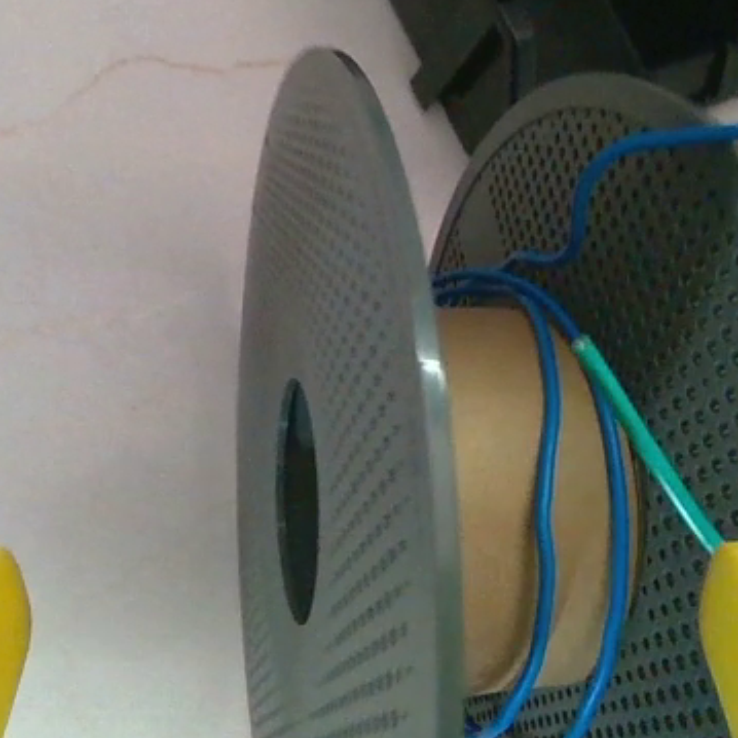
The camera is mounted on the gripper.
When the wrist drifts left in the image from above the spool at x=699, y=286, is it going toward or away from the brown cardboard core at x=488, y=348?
Toward.
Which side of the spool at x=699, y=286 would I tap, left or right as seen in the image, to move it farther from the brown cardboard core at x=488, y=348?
Left.
